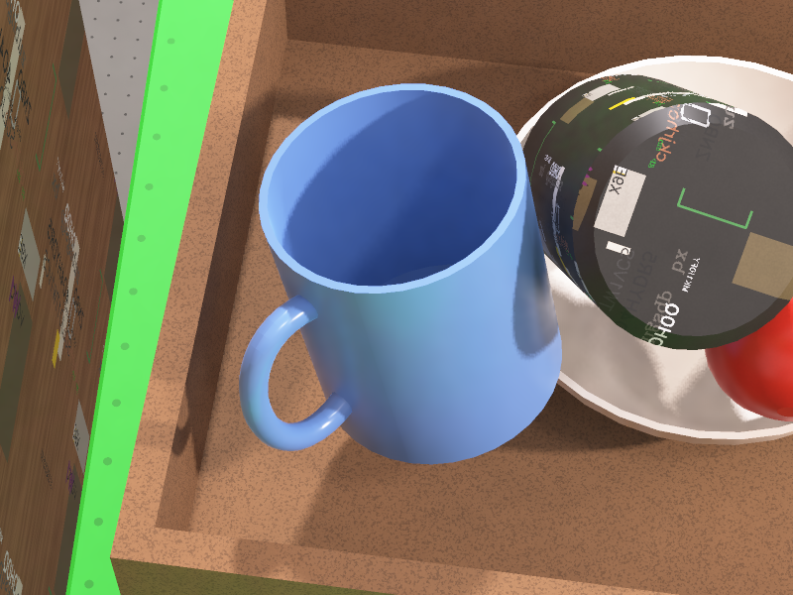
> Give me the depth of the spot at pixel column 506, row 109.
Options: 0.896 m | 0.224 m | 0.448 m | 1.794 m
0.896 m
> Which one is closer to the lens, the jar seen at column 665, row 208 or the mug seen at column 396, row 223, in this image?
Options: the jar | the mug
the jar
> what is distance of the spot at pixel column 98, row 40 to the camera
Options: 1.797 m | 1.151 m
1.797 m
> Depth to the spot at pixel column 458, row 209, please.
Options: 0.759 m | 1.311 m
0.759 m
